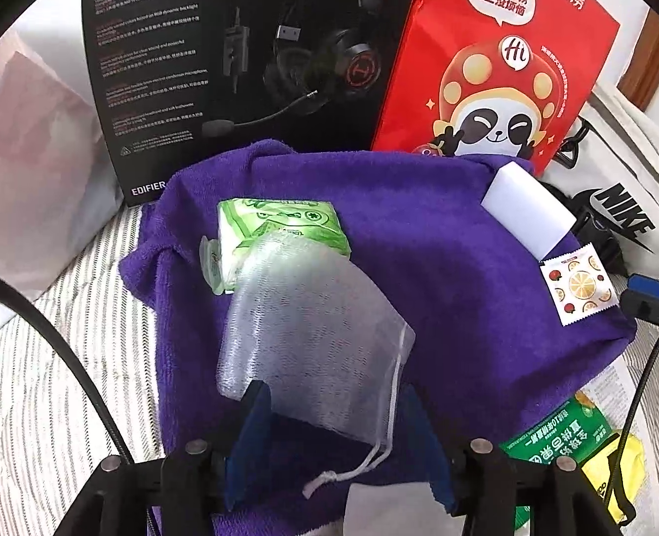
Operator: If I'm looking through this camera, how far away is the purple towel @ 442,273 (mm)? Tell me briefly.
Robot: From the lens, the purple towel @ 442,273 is about 203 mm away.
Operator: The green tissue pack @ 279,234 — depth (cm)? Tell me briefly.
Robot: The z-distance from the camera to the green tissue pack @ 279,234 is 16.1 cm.
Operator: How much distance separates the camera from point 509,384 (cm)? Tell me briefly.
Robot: The camera sees point 509,384 at a depth of 15.7 cm.
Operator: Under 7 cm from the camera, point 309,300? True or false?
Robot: false
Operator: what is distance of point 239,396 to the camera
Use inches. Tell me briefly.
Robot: Measured from the camera, point 239,396 is 4.9 in away.
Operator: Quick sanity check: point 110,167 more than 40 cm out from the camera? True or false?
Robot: false
